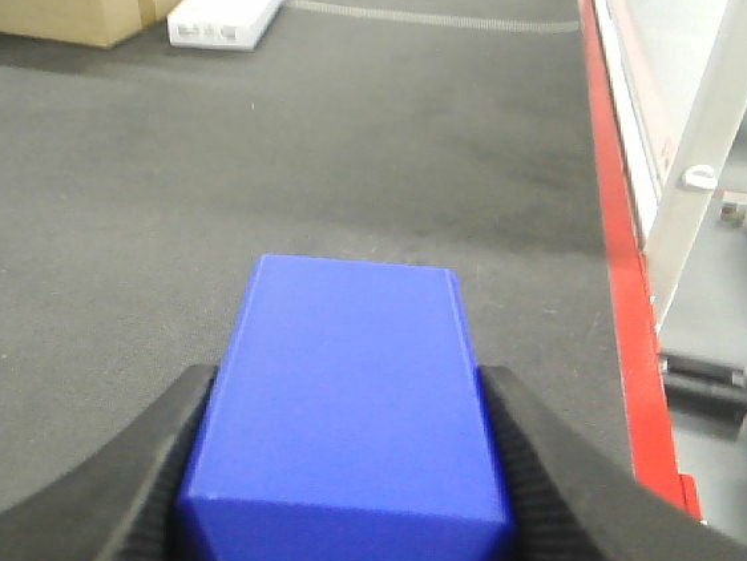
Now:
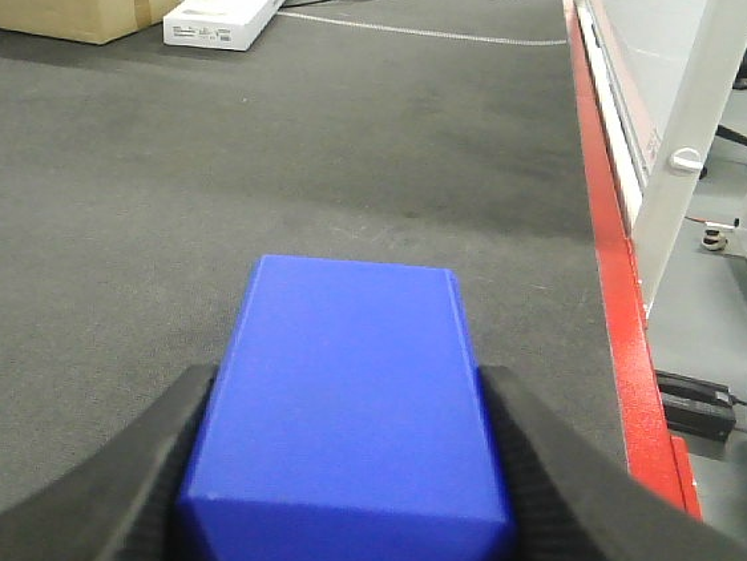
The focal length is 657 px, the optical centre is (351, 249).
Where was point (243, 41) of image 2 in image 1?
[249, 39]
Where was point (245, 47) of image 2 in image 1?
[251, 45]
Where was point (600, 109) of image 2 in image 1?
[613, 103]
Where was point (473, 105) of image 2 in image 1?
[484, 104]
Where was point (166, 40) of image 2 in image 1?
[172, 41]
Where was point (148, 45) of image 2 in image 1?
[154, 47]
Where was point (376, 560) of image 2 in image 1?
moved
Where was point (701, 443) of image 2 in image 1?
[714, 425]
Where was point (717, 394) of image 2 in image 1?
[732, 376]
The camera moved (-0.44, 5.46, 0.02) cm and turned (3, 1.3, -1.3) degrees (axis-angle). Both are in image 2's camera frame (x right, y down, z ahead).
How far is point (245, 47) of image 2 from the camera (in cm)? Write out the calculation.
Match in image 1: (251, 45)
Lens distortion: small
Corrected for the turn = (251, 45) rotated by (-3, -1.3, 1.3) degrees = (242, 79)
Shift in y = 79 - 47 = 32 px
Pixels from centre = 79 - 249 = -170 px
Depth = (focal length · move down - pixels from centre · move ahead) / shift = (657 · 5.46 - (-170) · 0.02) / 32 = (3587.22 - (-3.4)) / 32 = 3590.62 / 32 = 112.2 cm
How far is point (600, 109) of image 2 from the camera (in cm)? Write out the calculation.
Match in image 1: (613, 103)
Lens distortion: small
Corrected for the turn = (613, 103) rotated by (-3, -1.3, 1.3) degrees = (596, 145)
Shift in y = 145 - 109 = 36 px
Pixels from centre = 145 - 249 = -104 px
Depth = (focal length · move down - pixels from centre · move ahead) / shift = (657 · 5.46 - (-104) · 0.02) / 36 = (3587.22 - (-2.08)) / 36 = 3589.3 / 36 = 99.7 cm
